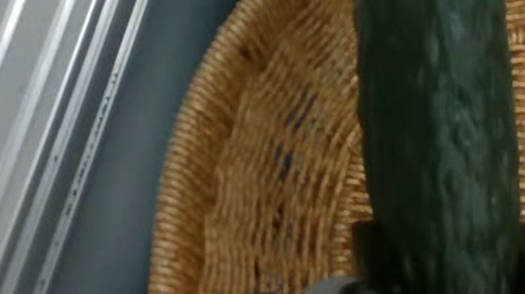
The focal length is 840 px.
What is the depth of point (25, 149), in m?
0.410
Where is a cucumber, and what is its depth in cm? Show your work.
Location: (437, 120)
Opposite edges: (358, 93), (512, 86)
Apparent size = sqrt((512 - 358)^2 + (93 - 86)^2) = 154 px
True size ≈ 2.7 cm
Depth = focal length * true size / apparent size = 840 * 2.7 / 154 = 14.7 cm
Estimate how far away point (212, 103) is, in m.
0.277
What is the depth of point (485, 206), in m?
0.143
